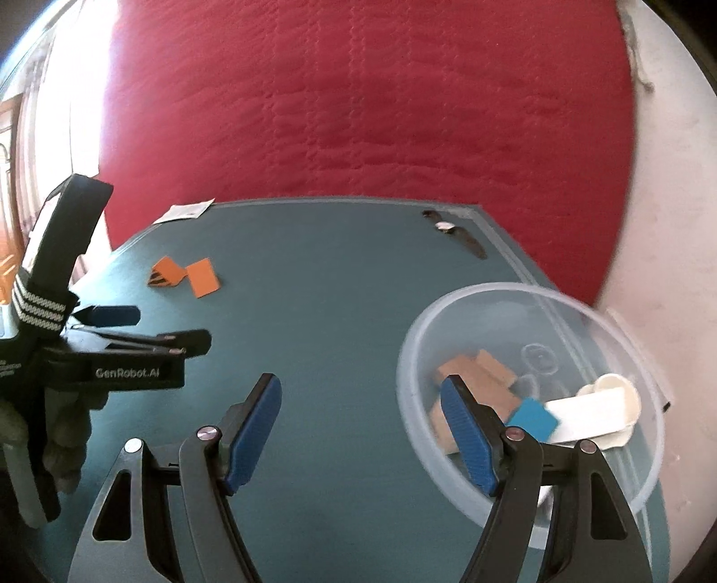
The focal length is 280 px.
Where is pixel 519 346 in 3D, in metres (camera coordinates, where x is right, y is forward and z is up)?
(0.138, 0.210, -0.036)

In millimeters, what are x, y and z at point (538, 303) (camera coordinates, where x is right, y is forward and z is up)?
(171, 225, 1)

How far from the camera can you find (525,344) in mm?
212

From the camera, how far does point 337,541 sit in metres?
0.101

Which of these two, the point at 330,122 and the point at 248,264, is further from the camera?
the point at 330,122

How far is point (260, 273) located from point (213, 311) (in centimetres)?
8.0

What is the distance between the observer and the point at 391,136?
0.508 meters

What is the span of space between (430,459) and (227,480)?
0.295ft

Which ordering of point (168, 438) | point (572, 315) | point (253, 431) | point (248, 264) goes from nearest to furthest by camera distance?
point (253, 431), point (168, 438), point (572, 315), point (248, 264)

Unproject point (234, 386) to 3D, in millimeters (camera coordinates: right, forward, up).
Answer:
(-90, 180, -59)

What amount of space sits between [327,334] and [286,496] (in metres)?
0.135

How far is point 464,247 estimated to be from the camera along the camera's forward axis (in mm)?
377

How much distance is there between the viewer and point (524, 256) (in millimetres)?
362

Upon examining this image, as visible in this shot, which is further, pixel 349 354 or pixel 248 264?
pixel 248 264

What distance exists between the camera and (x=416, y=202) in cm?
55.3

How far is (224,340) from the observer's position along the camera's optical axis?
21.9cm

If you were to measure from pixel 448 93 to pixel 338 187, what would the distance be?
13.02 inches

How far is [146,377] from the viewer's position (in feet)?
0.328

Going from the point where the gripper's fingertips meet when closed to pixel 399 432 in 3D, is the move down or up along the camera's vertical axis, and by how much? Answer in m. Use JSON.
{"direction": "down", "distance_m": 0.041}

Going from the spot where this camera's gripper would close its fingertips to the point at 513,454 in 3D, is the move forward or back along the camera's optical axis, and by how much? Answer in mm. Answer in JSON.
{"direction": "back", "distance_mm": 67}

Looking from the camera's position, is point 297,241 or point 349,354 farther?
point 297,241

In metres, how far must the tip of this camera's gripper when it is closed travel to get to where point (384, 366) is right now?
0.075

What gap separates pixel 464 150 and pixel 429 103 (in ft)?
0.422

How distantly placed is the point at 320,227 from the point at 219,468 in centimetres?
40.6

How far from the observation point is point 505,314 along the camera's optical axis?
22.9 cm

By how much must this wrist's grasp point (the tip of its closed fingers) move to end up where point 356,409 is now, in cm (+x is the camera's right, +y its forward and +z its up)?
(-0.3, 4.1, -3.0)

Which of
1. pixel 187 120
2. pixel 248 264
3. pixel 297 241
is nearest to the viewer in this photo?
pixel 248 264
